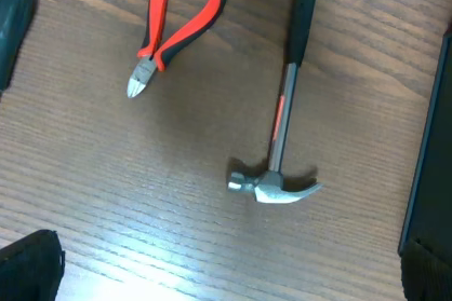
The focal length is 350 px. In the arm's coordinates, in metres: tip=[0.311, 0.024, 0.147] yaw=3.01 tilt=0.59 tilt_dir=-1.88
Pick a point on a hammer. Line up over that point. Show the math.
Hammer: pixel (264, 186)
Where the gripper would land: (205, 202)
Offset right in the image ≈ 0.041 m
Offset up in the image ≈ 0.013 m
Image right, in the arm's axes = (cos(yaw), sin(yaw)) = (cos(3.01), sin(3.01)) = (-0.991, 0.131)
Image up, in the arm's axes = (-sin(yaw), cos(yaw)) = (-0.131, -0.991)
Move = offset right × image right + offset up × image up = 0.041 × (-0.991, 0.131) + 0.013 × (-0.131, -0.991) = (-0.042, -0.008) m
Target = tip + move = (0.311, 0.024) + (-0.042, -0.008) = (0.269, 0.016) m
Length of the move = √((-0.042)² + (-0.008)²) = 0.043 m
Lined up to begin with (within 0.02 m)? 0.043 ≥ 0.02, so no
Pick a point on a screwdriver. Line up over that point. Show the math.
Screwdriver: pixel (13, 5)
Where the gripper would land: (205, 202)
Offset right in the image ≈ -0.132 m
Offset up in the image ≈ 0.132 m
Image right, in the arm's axes = (cos(yaw), sin(yaw)) = (cos(3.01), sin(3.01)) = (-0.991, 0.131)
Image up, in the arm's axes = (-sin(yaw), cos(yaw)) = (-0.131, -0.991)
Move = offset right × image right + offset up × image up = -0.132 × (-0.991, 0.131) + 0.132 × (-0.131, -0.991) = (0.114, -0.148) m
Target = tip + move = (0.311, 0.024) + (0.114, -0.148) = (0.425, -0.124) m
Length of the move = √(0.114² + (-0.148)²) = 0.187 m
Lined up to begin with (within 0.02 m)? 0.187 ≥ 0.02, so no
